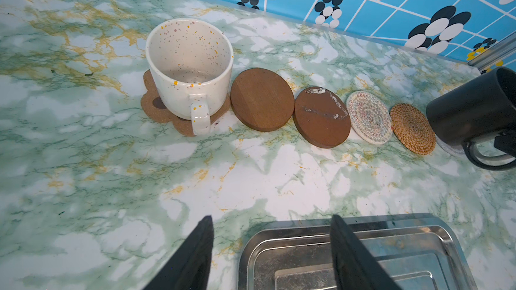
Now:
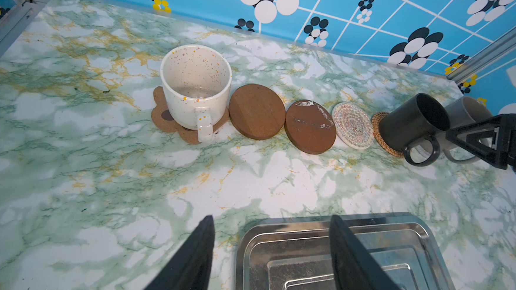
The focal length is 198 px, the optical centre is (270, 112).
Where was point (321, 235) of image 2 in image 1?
hidden
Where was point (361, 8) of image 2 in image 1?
out of view
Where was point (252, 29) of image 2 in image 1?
[256, 6]
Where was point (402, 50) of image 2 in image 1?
[423, 32]
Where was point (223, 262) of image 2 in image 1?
[224, 272]
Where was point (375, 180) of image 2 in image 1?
[393, 177]
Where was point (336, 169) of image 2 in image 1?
[351, 165]
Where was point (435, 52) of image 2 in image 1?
[459, 35]
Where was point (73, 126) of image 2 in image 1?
[49, 114]
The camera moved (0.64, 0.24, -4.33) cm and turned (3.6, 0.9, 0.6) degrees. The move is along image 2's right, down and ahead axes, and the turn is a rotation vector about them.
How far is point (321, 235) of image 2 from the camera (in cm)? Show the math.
Match in image 1: hidden, so can't triangulate
Depth by eye: about 30.1 cm
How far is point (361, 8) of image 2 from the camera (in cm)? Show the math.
Match in image 1: out of view, so can't triangulate
Depth by eye: about 50.2 cm
